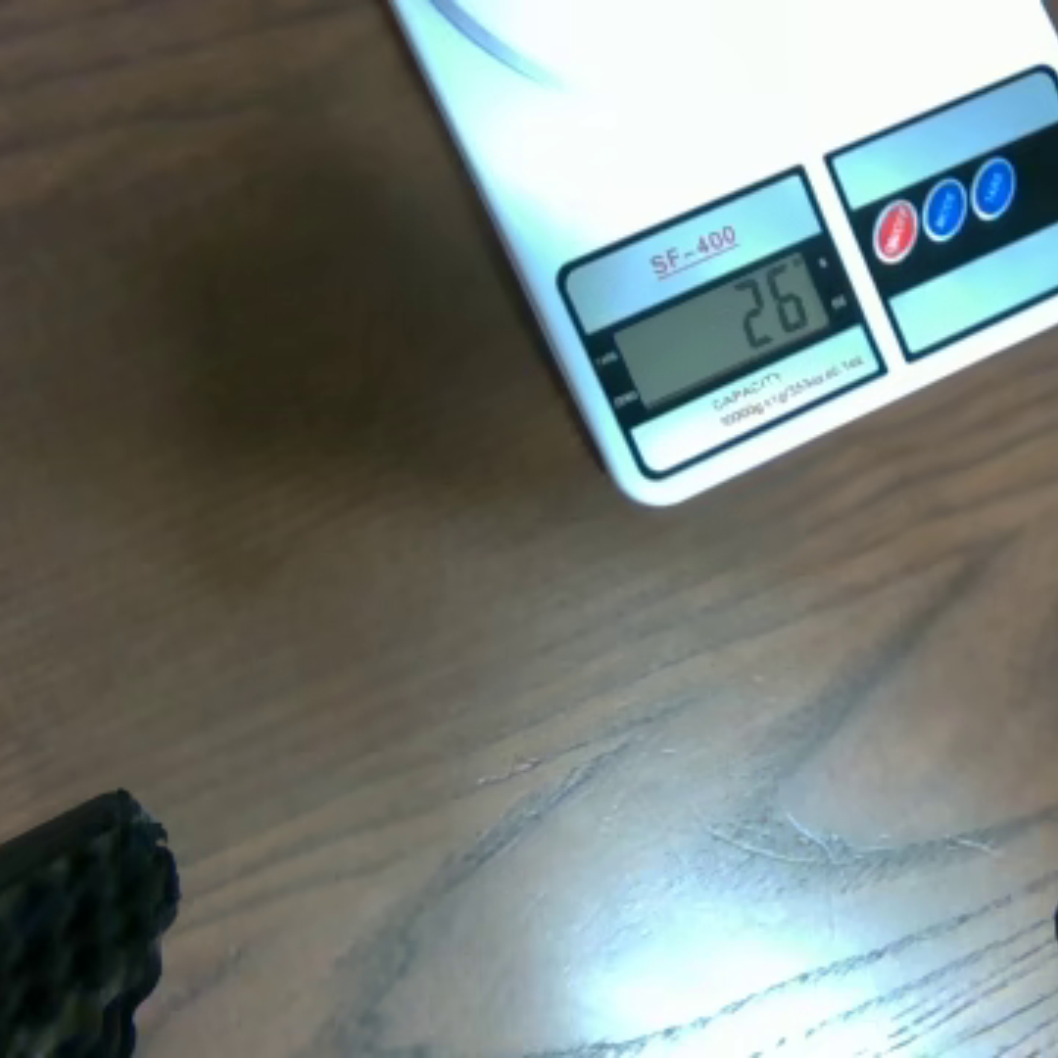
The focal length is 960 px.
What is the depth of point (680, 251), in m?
0.229
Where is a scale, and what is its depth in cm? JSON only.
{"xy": [797, 180], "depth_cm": 23.3}
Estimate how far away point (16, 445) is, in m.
0.227
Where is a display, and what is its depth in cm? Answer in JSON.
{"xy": [756, 312], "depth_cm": 23.2}
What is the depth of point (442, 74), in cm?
22.5
